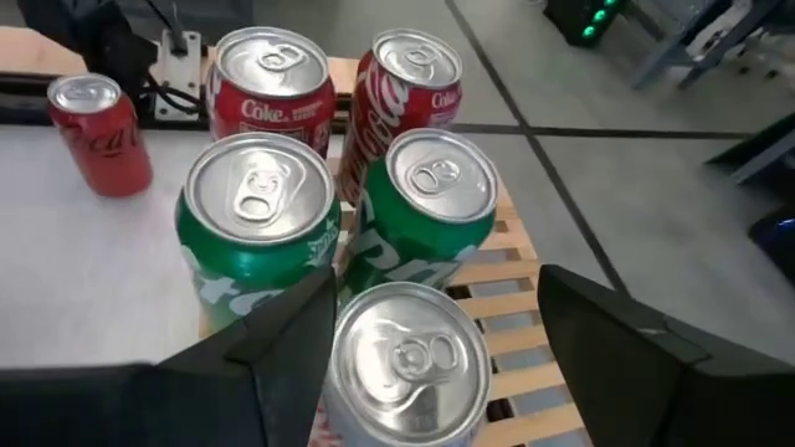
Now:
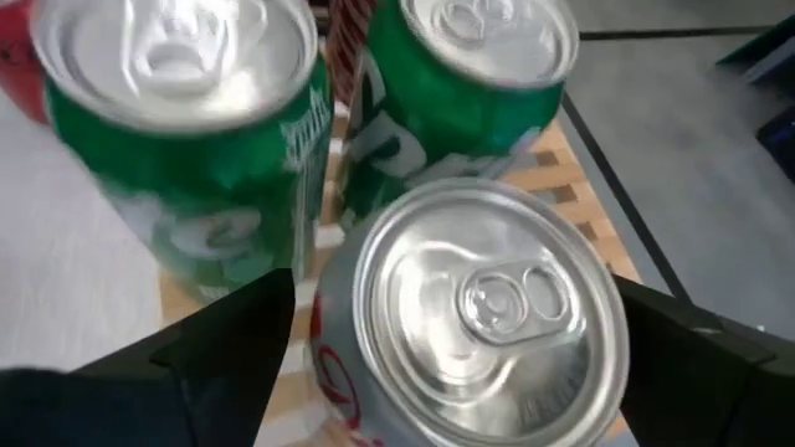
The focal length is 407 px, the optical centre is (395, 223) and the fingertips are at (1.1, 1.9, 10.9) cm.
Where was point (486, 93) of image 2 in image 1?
[437, 224]
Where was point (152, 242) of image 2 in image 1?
[214, 304]
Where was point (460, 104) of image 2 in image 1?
[420, 229]
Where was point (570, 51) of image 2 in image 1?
[495, 193]
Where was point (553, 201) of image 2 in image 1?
[514, 288]
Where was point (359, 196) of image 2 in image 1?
[355, 278]
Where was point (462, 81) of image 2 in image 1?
[422, 216]
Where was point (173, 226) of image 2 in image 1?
[234, 296]
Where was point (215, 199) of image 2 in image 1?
[264, 281]
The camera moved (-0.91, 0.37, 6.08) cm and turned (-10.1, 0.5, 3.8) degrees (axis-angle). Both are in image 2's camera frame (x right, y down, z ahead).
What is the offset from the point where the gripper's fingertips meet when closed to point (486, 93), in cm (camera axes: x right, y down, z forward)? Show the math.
Same point in image 1: (437, 224)
Lens distortion: small
Corrected for the turn = (437, 224) rotated by (10.1, -0.5, -3.8) degrees = (432, 149)
Parallax in y = 149 − 93 = 56 px
Pixels from centre = 149 − 223 = -74 px
Depth = (focal length × move down − pixels from centre × move ahead) ÷ parallax = (407 × 0.37 − (-74) × 6.08) ÷ 56 = (150.59 − (-449.92)) ÷ 56 = 600.51 ÷ 56 = 10.7 cm
Right of the camera = (x − centre x) × depth ÷ focal length = (486 − 395) × 10.7 ÷ 407 = 2.4 cm
Down from the camera = (y − centre y) × depth ÷ focal length = (93 − 223) × 10.7 ÷ 407 = -3.4 cm
From the fingertips = (right, down, depth) − fingertips = (2.4, -3.4, 10.7) − (1.1, 1.9, 10.9) = (1.3, -5.3, -0.2) cm
Between the fingers? no
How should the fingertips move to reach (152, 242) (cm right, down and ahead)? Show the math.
Same point in image 1: (214, 304)
Lens distortion: small
Corrected for the turn = (214, 304) rotated by (10.1, -0.5, -3.8) degrees = (217, 243)
Parallax in x = 217 − 152 = 65 px
Pixels from centre = 217 − 395 = -178 px
Depth = (focal length × move right − pixels from centre × move ahead) ÷ parallax = (407 × (-0.91) − (-178) × 6.08) ÷ 65 = (-370.37 − (-1082.24)) ÷ 65 = 711.87 ÷ 65 = 11.0 cm
Right of the camera = (x − centre x) × depth ÷ focal length = (152 − 395) × 11.0 ÷ 407 = -6.6 cm
Down from the camera = (y − centre y) × depth ÷ focal length = (242 − 223) × 11.0 ÷ 407 = 0.5 cm
From the fingertips = (right, down, depth) − fingertips = (-6.6, 0.5, 11.0) − (1.1, 1.9, 10.9) = (-7.7, -1.4, 0.1) cm
Between the fingers? no
